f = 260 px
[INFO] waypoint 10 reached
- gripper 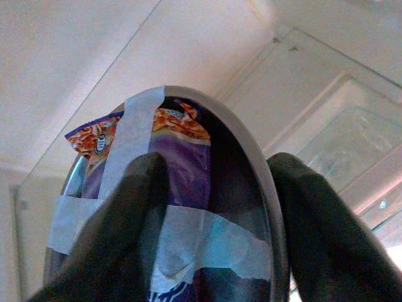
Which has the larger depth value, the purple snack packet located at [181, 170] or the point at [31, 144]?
The point at [31, 144]
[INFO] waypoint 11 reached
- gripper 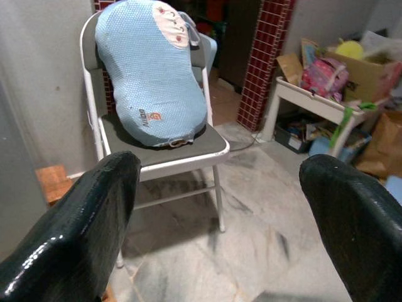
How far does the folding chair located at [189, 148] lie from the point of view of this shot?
About 80 centimetres
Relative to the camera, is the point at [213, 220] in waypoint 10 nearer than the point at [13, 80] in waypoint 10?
Yes
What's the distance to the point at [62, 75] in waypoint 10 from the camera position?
About 24 centimetres
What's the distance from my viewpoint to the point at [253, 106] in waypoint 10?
About 35 centimetres
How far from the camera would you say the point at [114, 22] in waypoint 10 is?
About 23 centimetres
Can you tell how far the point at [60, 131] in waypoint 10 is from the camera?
About 27 centimetres
